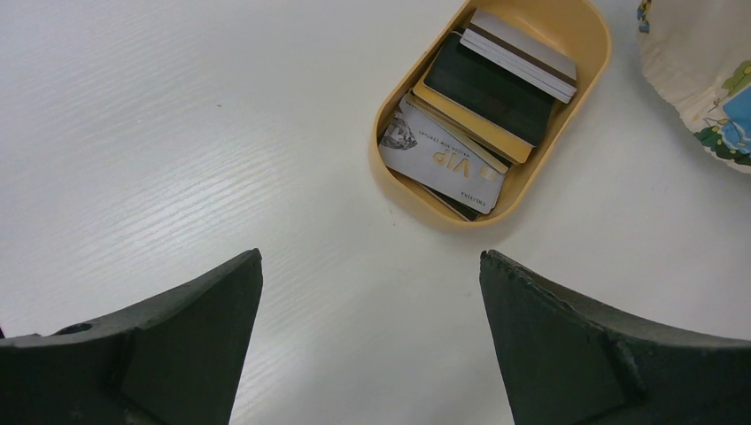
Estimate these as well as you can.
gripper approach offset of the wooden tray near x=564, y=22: 20.4 cm
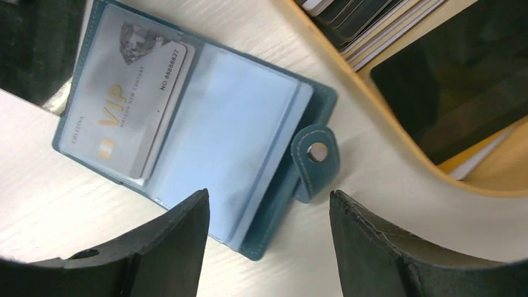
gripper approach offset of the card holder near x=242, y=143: 3.1 cm
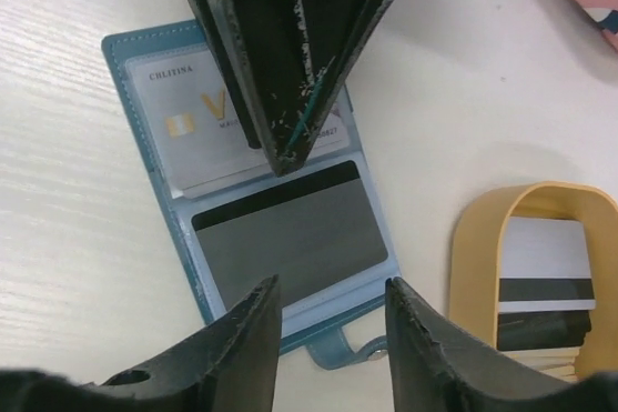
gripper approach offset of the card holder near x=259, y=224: 5.9 cm
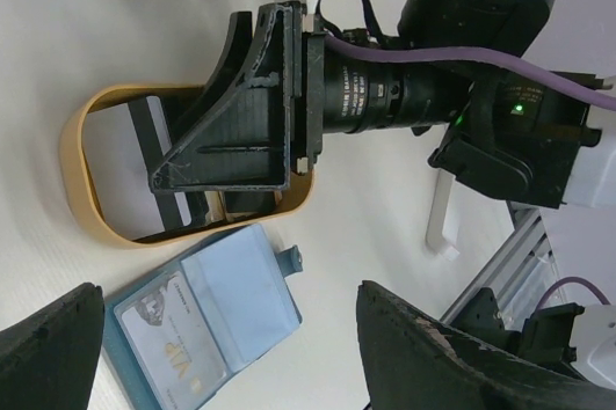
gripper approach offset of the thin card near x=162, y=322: 8.7 cm
